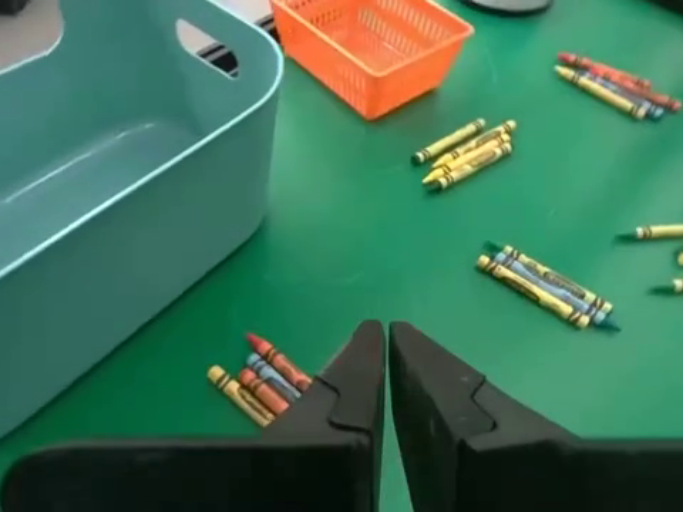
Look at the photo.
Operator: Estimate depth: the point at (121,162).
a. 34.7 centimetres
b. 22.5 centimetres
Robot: a
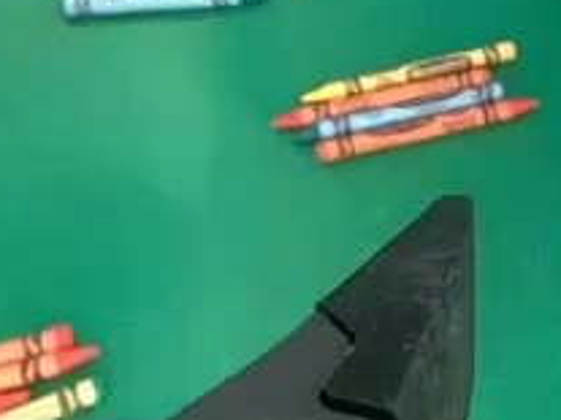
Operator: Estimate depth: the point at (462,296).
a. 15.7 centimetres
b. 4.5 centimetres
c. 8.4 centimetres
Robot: c
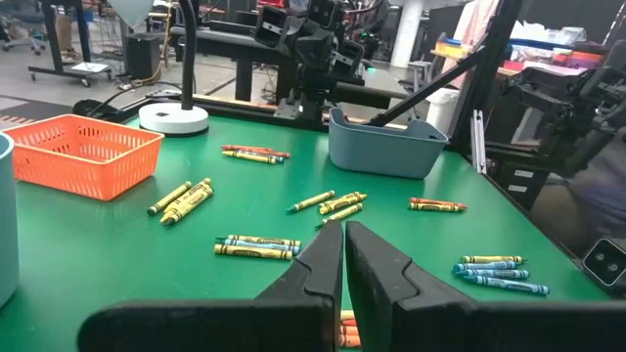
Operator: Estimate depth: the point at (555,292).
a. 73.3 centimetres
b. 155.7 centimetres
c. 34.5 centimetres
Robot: c
